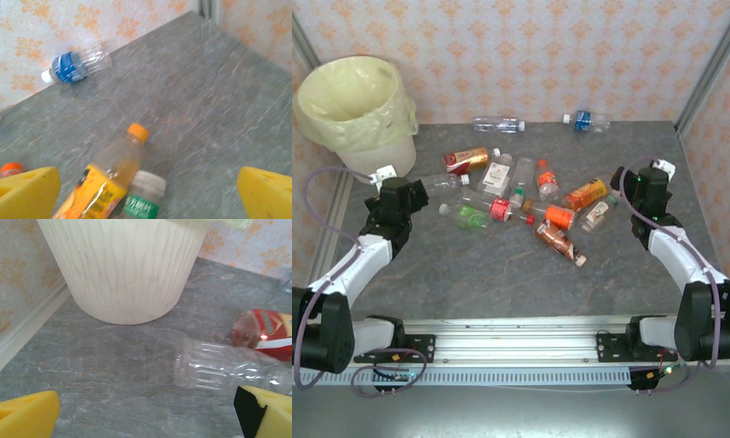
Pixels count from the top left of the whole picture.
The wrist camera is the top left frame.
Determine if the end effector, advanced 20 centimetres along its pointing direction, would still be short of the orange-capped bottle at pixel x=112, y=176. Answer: no
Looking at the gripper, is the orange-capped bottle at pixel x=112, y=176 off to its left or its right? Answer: left
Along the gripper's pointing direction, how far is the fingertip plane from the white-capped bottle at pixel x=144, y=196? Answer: about 0.067 metres
